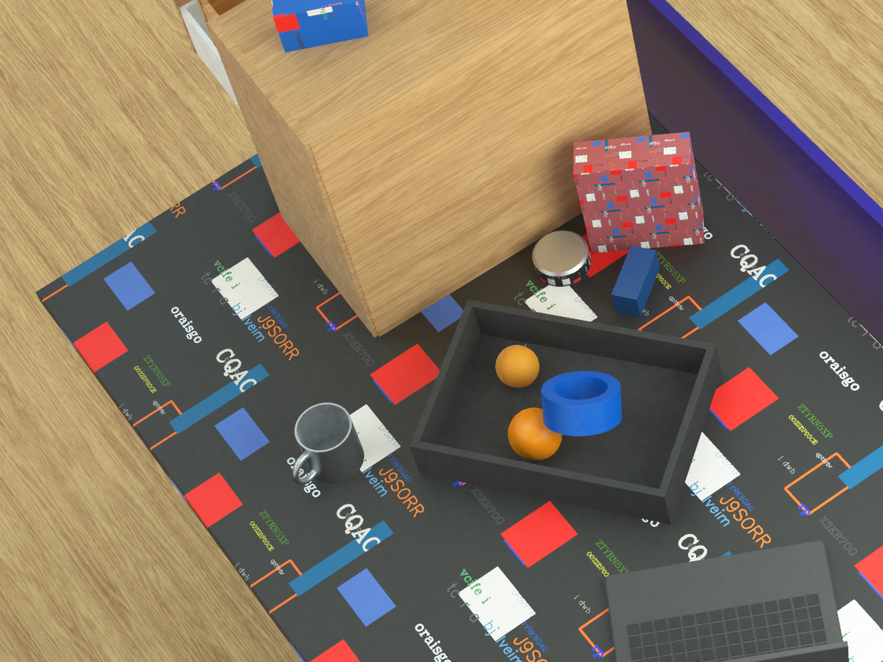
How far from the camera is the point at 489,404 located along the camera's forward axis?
395.3 centimetres

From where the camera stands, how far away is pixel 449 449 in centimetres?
383.6

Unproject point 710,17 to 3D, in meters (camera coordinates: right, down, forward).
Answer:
(0.507, -0.592, 5.101)

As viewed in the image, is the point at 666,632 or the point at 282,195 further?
the point at 282,195

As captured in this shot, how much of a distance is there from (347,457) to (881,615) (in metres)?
0.795

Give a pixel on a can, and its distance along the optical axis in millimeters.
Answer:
[561, 258], 4039 millimeters

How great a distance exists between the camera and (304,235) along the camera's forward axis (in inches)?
162.51

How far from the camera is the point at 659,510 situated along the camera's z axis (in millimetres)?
3763

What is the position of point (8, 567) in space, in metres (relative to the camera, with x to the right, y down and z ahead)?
(-0.751, 0.410, 4.688)

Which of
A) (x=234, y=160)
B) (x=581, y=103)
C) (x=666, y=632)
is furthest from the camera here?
(x=234, y=160)

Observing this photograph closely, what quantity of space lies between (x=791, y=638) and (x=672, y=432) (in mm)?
380

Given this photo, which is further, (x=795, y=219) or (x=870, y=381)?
(x=795, y=219)

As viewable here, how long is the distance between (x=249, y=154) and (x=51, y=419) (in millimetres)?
654

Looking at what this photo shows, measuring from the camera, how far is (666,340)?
152.47 inches

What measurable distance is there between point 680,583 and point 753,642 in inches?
5.45

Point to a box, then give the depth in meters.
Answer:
(318, 22), 3.746 meters

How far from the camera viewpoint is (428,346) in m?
4.036

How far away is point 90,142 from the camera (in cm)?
520.9

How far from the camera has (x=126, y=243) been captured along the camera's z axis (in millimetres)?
4255
